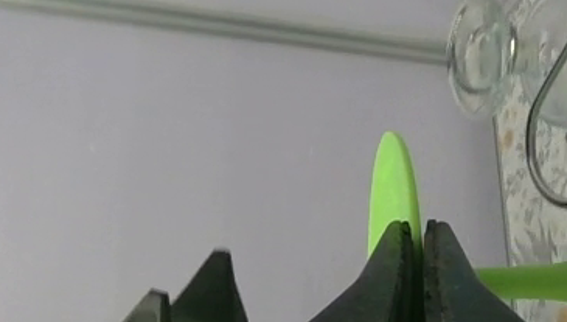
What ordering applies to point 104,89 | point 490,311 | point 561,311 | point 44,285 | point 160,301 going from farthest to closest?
point 104,89
point 44,285
point 561,311
point 160,301
point 490,311

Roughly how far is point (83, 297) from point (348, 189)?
1.272ft

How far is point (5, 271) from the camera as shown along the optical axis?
3.044ft

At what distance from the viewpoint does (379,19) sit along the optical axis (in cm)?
105.9

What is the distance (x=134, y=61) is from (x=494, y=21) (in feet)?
2.743

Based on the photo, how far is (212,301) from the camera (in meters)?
0.566

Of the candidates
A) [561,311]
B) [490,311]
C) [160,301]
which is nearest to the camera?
[490,311]

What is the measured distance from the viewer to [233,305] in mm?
564

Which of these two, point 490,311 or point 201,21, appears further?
point 201,21

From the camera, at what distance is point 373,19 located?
1060 mm

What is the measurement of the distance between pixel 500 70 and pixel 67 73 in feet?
2.794

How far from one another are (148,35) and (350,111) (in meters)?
0.324

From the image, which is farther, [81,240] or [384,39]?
[384,39]

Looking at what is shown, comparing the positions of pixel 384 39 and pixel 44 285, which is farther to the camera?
pixel 384 39

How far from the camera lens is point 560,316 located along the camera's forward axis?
78.8 centimetres

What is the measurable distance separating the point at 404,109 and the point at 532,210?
0.977 feet

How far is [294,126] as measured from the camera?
1052 millimetres

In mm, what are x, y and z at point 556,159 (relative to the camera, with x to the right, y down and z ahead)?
(351, -2, 820)

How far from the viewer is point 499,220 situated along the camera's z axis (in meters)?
1.048

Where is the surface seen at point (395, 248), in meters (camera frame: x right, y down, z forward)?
(0.020, 0.016, 0.119)

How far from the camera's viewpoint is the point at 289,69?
1082 mm

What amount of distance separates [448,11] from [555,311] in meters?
0.491

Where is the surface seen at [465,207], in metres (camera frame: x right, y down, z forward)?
(0.291, 0.075, 1.048)
